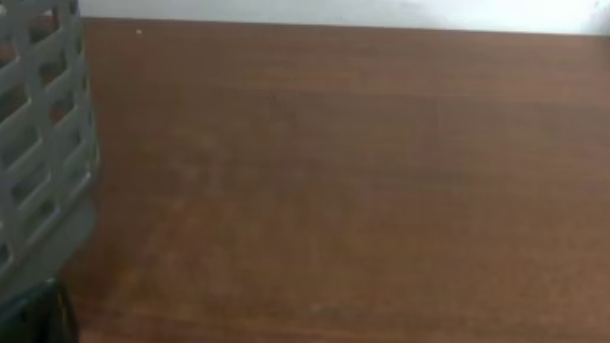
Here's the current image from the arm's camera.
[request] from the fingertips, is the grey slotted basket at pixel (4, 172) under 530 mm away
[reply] yes
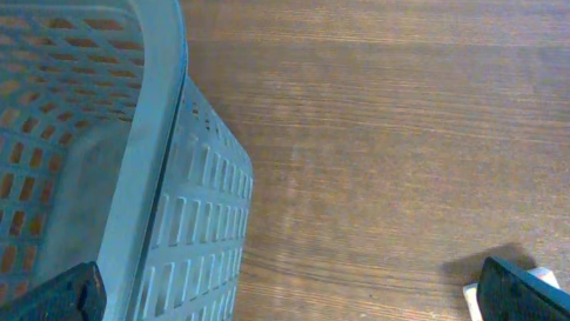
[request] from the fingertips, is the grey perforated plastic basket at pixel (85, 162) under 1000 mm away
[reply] yes
